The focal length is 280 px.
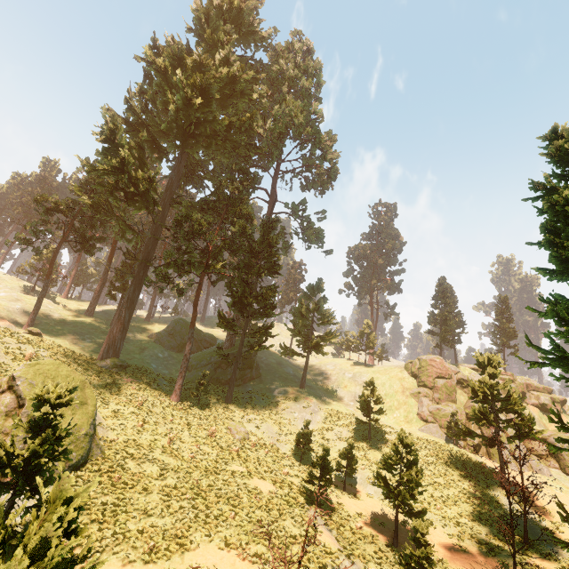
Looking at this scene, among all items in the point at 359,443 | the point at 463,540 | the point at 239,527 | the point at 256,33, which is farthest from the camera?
the point at 256,33

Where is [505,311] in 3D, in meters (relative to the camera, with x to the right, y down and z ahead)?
(44.24, 5.43, 56.97)

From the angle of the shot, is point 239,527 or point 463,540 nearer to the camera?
point 239,527

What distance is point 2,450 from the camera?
8766mm

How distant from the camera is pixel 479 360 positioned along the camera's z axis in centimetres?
2772

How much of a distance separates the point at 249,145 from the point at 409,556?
4253cm

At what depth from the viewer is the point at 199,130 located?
117 ft

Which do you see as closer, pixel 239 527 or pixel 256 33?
pixel 239 527

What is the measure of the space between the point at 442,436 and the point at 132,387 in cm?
3614

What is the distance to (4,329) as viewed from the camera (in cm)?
2595

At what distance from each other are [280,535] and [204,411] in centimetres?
1646

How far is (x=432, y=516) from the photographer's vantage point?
804 inches

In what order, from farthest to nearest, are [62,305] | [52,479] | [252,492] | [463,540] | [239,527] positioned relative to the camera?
[62,305]
[463,540]
[252,492]
[239,527]
[52,479]

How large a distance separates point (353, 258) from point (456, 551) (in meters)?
58.1

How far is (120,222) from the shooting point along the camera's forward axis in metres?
34.4

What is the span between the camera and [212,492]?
16.4 m

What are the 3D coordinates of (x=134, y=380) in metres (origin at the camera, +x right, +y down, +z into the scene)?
(-15.45, 9.86, 29.34)

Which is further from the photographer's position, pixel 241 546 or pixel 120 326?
pixel 120 326

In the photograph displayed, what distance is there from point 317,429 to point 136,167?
37351 millimetres

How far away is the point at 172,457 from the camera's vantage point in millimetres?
17984

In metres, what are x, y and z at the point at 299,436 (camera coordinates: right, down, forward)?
(1.33, 13.83, 25.81)

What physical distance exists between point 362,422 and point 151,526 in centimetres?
2258

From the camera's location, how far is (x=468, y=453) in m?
30.9
